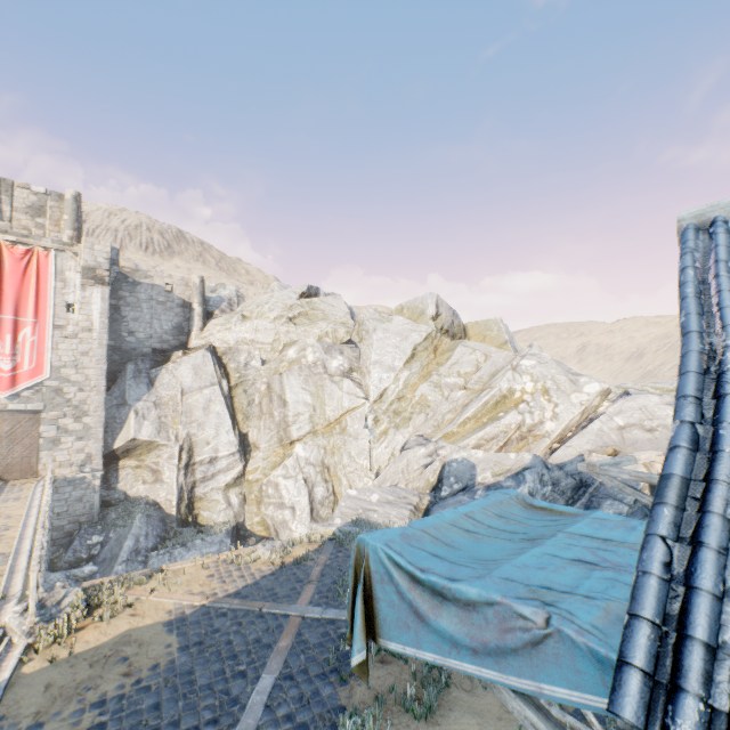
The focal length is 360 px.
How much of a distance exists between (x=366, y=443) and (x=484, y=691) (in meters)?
16.5

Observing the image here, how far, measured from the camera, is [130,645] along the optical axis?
7.11 meters

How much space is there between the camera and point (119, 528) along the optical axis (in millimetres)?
21781

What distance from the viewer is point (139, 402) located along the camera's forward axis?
25.5m

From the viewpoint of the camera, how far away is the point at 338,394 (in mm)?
24500

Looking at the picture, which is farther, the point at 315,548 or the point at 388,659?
the point at 315,548

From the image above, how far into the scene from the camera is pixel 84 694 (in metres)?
5.95

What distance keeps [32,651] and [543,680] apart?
30.5 ft

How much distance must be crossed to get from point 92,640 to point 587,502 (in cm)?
1519

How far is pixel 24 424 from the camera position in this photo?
21.1 metres

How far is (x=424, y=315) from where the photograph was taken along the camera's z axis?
27.6m

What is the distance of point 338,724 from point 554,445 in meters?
14.4

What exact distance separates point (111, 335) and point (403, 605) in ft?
97.5

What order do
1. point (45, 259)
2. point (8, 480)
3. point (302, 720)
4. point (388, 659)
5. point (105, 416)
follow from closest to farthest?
1. point (302, 720)
2. point (388, 659)
3. point (8, 480)
4. point (45, 259)
5. point (105, 416)

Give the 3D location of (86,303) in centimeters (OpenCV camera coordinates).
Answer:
(-1768, -387, 2314)

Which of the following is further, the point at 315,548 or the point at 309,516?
the point at 309,516

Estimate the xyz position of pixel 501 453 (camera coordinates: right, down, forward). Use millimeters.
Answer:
(5820, 3775, 15586)

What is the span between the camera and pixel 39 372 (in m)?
21.5

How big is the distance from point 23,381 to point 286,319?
16.9 meters

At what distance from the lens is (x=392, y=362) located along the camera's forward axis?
2494 cm

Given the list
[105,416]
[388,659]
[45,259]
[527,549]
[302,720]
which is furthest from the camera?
[105,416]

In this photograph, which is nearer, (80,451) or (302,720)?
(302,720)

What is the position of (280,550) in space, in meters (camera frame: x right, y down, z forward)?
(-2.53, 5.51, 10.86)
